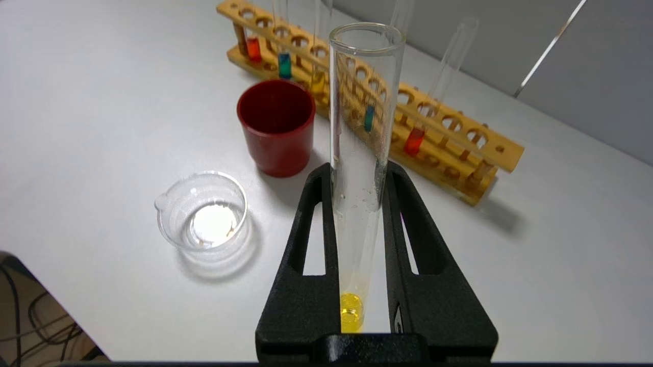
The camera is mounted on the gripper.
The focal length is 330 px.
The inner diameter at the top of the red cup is 75 mm.
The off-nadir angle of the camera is 32°.
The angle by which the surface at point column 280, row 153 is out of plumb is 5°.
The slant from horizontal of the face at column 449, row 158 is 1°.
